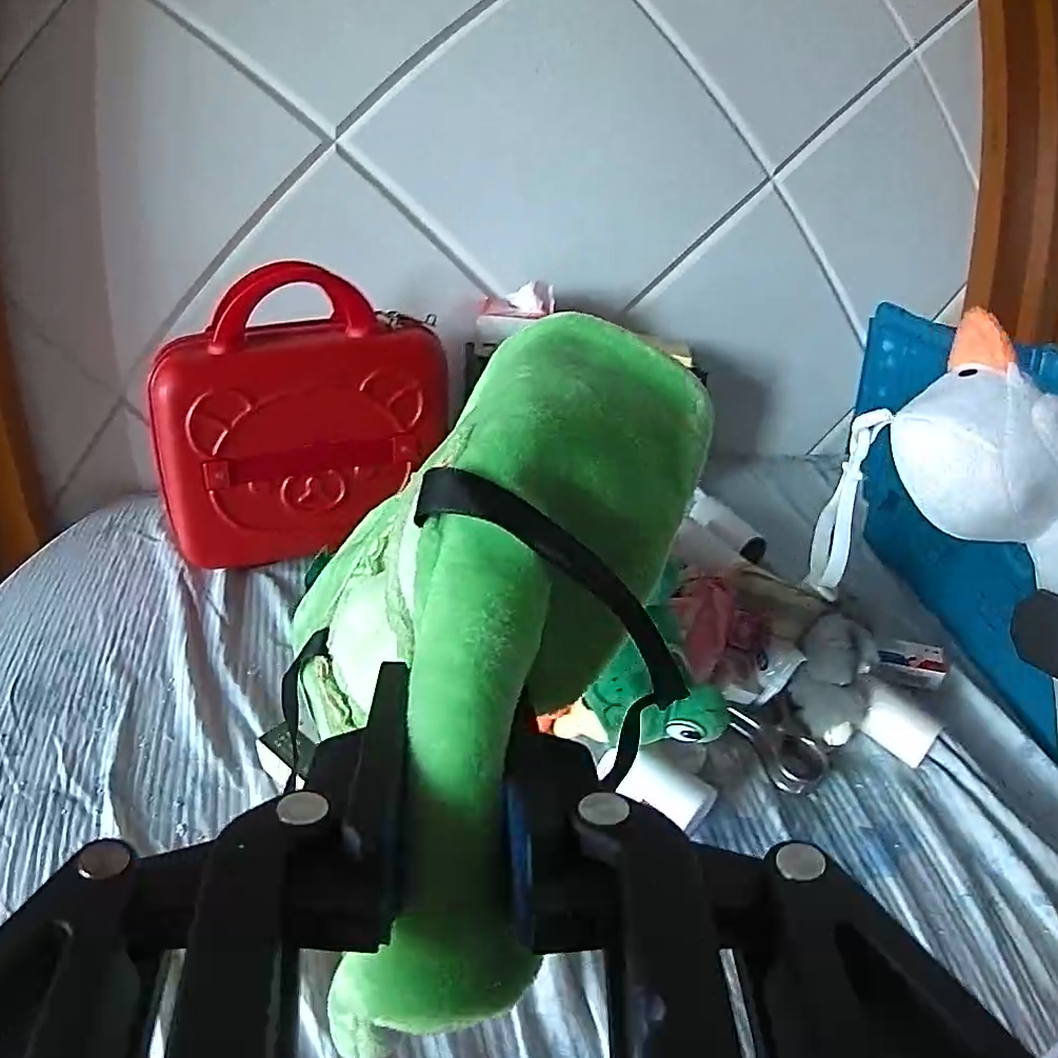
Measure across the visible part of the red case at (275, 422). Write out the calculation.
Actual size ≈ 29.5 cm
Edges: (171, 519), (391, 316)
Size in the image = √((391 − 171)² + (519 − 316)²) = 299 px
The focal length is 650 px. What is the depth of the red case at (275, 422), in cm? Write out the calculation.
Distance from the camera = focal length × actual size / size in the image = 650 × 29.5 / 299 = 64.1 cm
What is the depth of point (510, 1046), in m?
0.266
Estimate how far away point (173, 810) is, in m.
0.403
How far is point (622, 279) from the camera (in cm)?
79.0
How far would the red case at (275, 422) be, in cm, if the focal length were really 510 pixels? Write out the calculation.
Distance from the camera = focal length × actual size / size in the image = 510 × 29.5 / 299 = 50.3 cm
